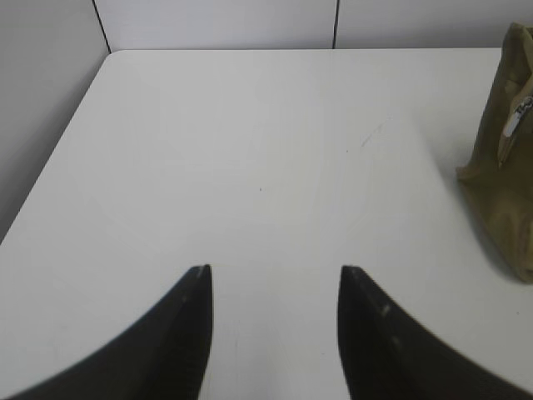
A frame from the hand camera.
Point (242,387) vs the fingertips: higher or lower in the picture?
In the picture, point (242,387) appears lower than the fingertips.
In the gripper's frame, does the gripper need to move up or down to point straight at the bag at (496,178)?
The gripper should go down.
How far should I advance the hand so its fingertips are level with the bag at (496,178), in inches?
11.6 in or so.
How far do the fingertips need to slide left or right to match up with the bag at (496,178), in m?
I'd say 0.228 m to the right.
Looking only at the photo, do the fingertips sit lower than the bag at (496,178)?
Yes.
